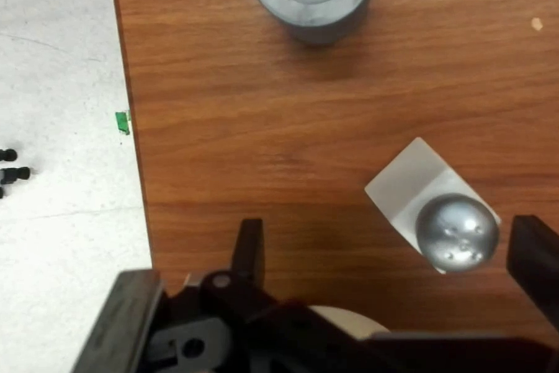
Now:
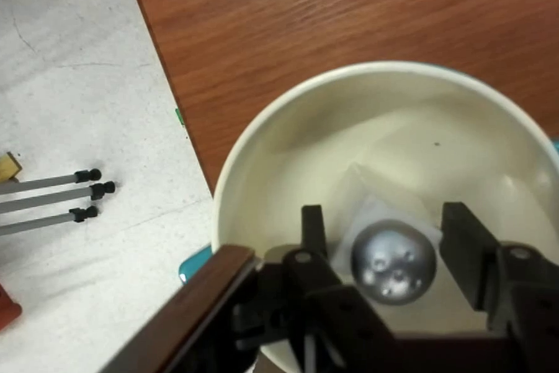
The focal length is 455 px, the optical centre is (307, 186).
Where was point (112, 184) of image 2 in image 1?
[27, 170]
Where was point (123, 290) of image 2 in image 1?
[12, 280]
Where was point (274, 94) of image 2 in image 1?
hidden
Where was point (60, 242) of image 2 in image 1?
out of view
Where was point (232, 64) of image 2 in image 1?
[209, 255]
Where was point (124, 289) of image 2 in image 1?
[14, 279]
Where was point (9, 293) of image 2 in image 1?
out of view
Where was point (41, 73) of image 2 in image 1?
out of view
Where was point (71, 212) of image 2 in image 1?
out of view
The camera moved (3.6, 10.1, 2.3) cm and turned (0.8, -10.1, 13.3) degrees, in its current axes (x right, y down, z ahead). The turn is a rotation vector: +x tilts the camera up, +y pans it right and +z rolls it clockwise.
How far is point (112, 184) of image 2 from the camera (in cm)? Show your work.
Same point in image 1: (27, 170)
Lens distortion: small
Without the rotation = (27, 170) rotated by (-0.8, 10.1, -13.3) degrees = (131, 228)
Shift in y = 228 - 184 = 44 px
Pixels from centre = 228 - 186 = 42 px
Depth = (focal length * move down - pixels from centre * move ahead) / shift = (455 * 10.1 - 42 * 2.3) / 44 = (4595.5 - 96.6) / 44 = 4498.9 / 44 = 102.2 cm
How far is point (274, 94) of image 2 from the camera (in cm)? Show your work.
Same point in image 1: hidden, so can't triangulate
Estimated depth: about 21.2 cm
